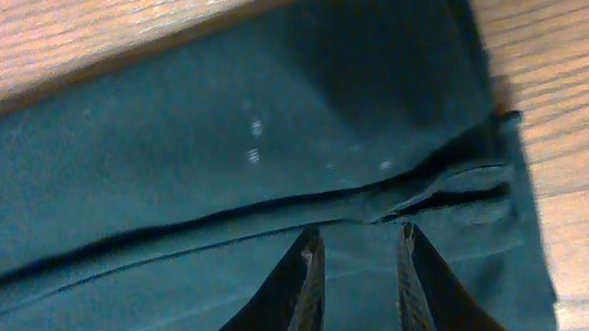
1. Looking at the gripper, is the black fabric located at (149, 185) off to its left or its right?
left
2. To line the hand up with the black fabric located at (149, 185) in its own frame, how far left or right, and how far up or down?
8 centimeters to the left, then 2 centimeters down
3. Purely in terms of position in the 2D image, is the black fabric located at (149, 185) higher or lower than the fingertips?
higher
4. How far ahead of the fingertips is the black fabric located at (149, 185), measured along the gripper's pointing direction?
6 centimeters
